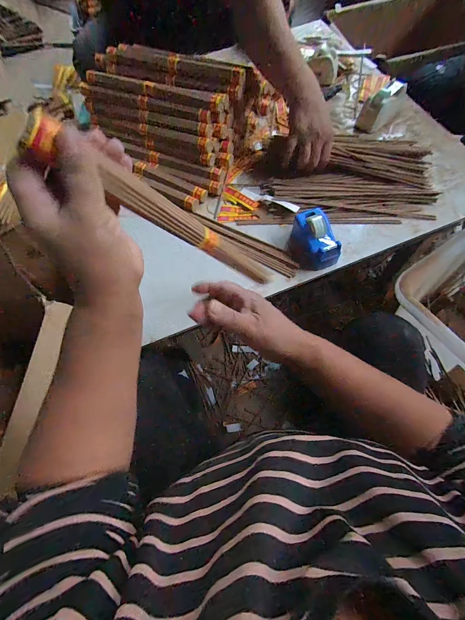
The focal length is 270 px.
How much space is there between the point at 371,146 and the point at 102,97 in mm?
584

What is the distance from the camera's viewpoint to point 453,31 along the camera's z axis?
2.905 ft

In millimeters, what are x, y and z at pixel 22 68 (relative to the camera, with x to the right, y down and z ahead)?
(-1147, -1319, 1503)

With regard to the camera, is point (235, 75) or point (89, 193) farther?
point (235, 75)

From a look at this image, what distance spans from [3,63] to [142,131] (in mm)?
1550

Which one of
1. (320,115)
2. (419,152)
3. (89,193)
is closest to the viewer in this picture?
(89,193)

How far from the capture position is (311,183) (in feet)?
1.835

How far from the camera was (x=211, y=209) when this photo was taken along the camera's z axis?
0.573 meters

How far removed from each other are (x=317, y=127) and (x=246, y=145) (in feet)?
0.575

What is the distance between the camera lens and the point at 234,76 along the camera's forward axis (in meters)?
0.529

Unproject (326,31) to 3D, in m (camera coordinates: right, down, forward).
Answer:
(0.277, -0.822, 0.807)

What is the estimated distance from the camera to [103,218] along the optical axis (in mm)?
187

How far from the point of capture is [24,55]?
1.537m

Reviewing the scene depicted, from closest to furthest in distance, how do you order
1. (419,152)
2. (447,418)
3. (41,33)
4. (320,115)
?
(447,418), (320,115), (419,152), (41,33)

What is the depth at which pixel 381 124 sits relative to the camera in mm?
623

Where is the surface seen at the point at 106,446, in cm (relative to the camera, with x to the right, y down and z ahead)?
(-11.0, 11.9, 23.6)

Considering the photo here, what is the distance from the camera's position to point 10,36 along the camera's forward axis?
146.0cm

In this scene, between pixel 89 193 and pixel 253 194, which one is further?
pixel 253 194

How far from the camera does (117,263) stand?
0.194 metres

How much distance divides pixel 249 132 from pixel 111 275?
0.609m

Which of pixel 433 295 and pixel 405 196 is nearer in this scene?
pixel 405 196

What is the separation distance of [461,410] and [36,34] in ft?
8.890

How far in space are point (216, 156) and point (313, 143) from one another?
0.196m
